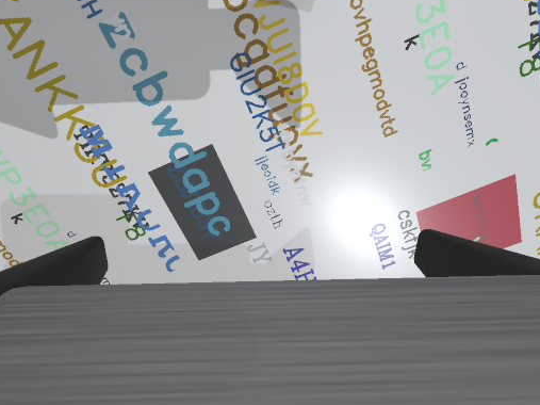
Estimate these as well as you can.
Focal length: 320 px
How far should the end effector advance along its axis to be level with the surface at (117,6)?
Approximately 5.6 cm.
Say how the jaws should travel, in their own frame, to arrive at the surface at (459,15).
Right: 9.2 cm, up: 8.2 cm and forward: 6.1 cm.
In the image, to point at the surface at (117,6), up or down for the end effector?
Up.
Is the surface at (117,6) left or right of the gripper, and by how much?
Left: 5.8 cm.
